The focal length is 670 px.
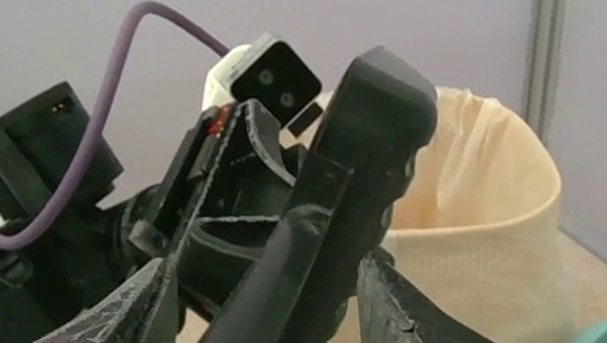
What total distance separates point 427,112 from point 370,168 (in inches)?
0.83

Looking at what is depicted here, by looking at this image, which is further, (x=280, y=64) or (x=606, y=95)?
(x=606, y=95)

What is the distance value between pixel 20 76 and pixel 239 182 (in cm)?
51.4

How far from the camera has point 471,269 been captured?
0.448m

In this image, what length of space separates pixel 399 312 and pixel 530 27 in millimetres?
917

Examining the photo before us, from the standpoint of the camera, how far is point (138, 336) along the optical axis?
10.9 centimetres

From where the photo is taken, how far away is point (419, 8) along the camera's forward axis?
87.0cm

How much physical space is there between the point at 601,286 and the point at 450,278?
0.503 m

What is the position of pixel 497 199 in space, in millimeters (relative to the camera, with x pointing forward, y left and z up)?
(594, -170, -25)

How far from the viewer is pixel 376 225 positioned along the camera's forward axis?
0.182 metres

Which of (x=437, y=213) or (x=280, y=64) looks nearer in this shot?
(x=280, y=64)

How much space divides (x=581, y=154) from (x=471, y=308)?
56.9 centimetres

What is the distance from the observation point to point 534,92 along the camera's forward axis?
98.3 centimetres

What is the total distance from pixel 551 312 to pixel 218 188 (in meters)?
0.295

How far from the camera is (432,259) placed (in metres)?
0.444

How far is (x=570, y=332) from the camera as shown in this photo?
513 millimetres

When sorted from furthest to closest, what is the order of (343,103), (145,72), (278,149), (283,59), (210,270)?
(145,72) > (283,59) > (278,149) > (210,270) > (343,103)

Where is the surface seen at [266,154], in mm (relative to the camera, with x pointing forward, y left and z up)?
(297, 17, 7)

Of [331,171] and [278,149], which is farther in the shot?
[278,149]

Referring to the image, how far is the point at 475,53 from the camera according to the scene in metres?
0.932

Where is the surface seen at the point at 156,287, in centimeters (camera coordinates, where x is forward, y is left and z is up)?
(12.5, 2.8, -2.2)

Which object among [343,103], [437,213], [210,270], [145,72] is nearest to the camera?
[343,103]

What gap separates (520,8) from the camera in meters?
0.927
